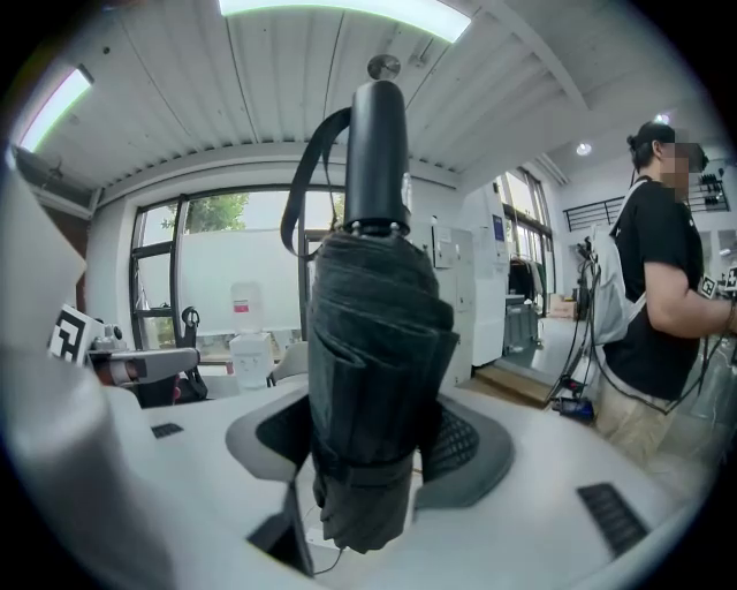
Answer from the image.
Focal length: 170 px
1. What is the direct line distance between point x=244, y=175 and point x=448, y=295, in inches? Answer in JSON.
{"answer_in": 103.1}
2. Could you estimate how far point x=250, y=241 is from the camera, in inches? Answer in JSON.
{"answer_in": 68.6}
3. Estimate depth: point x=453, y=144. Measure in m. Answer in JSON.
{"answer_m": 1.584}
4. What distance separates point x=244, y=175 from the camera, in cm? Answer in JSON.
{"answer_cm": 147.8}
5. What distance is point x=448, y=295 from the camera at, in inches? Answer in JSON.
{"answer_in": 66.0}
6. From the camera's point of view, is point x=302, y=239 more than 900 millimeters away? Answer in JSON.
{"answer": true}
